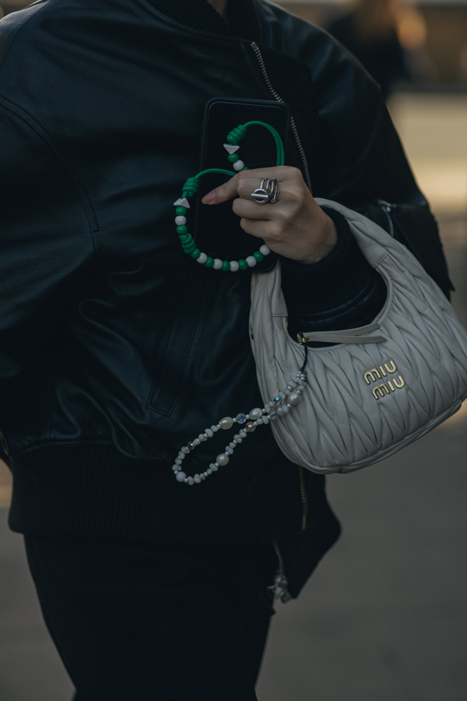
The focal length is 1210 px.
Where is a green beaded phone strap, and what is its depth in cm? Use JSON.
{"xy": [193, 189], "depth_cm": 107.7}
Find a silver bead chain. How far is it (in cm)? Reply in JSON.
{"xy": [244, 430], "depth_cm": 112.0}
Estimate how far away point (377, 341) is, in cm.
111.6
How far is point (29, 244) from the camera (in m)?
1.076
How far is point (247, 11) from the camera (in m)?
1.176
